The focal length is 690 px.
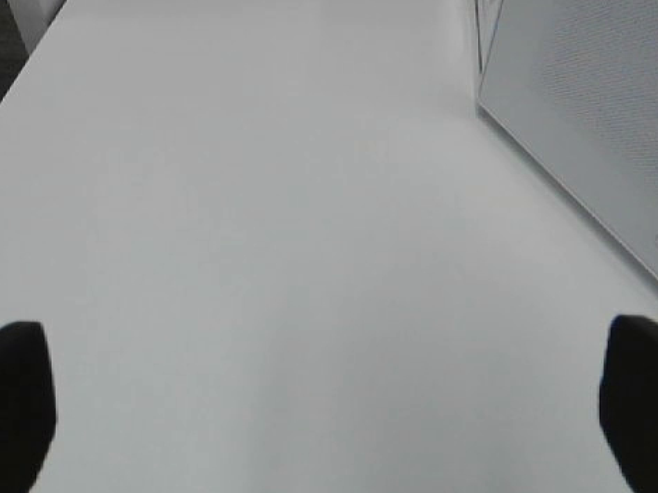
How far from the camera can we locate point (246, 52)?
0.57 m

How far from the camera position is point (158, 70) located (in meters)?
0.56

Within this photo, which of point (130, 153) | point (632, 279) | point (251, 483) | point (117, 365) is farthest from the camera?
point (130, 153)

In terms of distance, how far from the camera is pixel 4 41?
5.564ft

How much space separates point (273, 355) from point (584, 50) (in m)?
0.26

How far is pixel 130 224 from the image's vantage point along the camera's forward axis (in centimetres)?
45.5

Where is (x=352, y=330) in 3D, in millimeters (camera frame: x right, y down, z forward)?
(14, 50, 412)

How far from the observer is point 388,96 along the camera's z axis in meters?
0.55

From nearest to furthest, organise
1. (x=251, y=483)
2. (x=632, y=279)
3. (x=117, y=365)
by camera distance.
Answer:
(x=251, y=483) → (x=117, y=365) → (x=632, y=279)

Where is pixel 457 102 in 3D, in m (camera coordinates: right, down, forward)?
(0.103, -0.116, 0.544)

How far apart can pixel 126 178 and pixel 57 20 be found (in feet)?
0.69

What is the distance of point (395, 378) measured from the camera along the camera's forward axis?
1.294ft

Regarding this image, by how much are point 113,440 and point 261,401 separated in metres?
0.08

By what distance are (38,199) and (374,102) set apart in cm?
25.8

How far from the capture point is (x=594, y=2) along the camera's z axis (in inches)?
15.09

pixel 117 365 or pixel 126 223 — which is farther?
pixel 126 223

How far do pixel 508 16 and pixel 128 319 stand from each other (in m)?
0.31

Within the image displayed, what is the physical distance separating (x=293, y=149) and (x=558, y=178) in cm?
18.9

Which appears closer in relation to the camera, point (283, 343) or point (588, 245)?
point (283, 343)

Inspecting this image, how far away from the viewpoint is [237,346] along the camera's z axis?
15.87 inches

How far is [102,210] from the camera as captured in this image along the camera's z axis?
0.46 metres

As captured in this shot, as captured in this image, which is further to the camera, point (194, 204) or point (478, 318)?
point (194, 204)

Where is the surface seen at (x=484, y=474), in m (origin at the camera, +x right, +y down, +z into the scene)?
(0.079, 0.115, 0.363)
